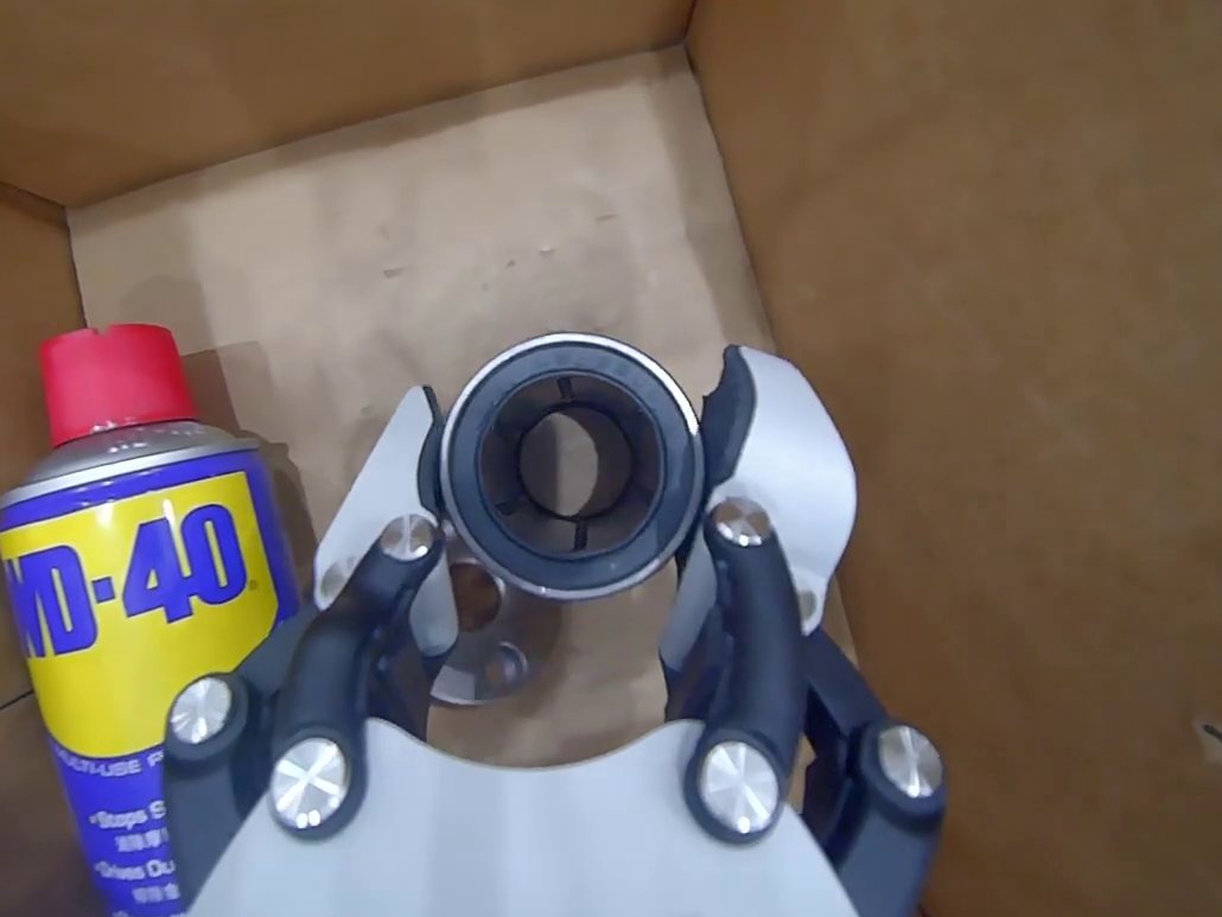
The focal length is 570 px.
> From this photo, how wide is the metal flanged bearing located at 572,553 (centimetres)?
4.9 cm
> Let me check the distance from the metal flanged bearing located at 572,553 to the spray can located at 129,548. Answer in centimetres.
9.8 cm
